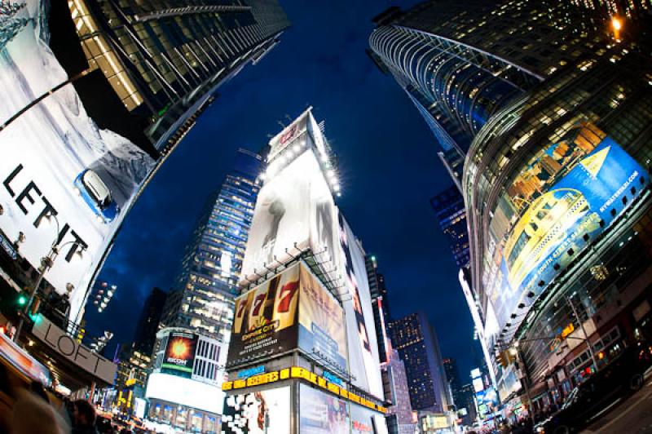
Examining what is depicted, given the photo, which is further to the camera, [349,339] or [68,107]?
[349,339]

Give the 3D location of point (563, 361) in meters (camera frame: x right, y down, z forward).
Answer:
(27.02, 16.45, 34.81)

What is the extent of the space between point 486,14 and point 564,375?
82.7 meters

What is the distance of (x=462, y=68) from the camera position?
7462cm

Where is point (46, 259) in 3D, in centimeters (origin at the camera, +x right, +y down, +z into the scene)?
(-1420, 218, 1557)

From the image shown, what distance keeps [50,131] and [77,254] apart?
9.79 metres

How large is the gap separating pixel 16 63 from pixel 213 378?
6955 cm

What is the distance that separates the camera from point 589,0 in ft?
191

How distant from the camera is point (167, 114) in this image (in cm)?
4978

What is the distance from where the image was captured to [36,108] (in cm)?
2181

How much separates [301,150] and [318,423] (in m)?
40.0

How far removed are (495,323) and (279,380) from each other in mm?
44805

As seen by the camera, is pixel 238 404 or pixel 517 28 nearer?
pixel 238 404

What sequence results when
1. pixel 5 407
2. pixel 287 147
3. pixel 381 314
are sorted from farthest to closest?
pixel 381 314 → pixel 287 147 → pixel 5 407

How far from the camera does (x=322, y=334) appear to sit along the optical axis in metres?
33.0

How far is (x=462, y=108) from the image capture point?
6962 centimetres

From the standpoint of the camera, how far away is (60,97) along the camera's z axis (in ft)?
80.2

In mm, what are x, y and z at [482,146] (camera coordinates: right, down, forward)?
(24262, -10902, 47344)

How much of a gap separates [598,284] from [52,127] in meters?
49.7

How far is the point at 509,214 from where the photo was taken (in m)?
40.0

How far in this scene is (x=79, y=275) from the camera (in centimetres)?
2581

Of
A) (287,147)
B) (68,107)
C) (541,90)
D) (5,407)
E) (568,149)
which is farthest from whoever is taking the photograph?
(287,147)

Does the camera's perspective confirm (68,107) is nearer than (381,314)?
Yes
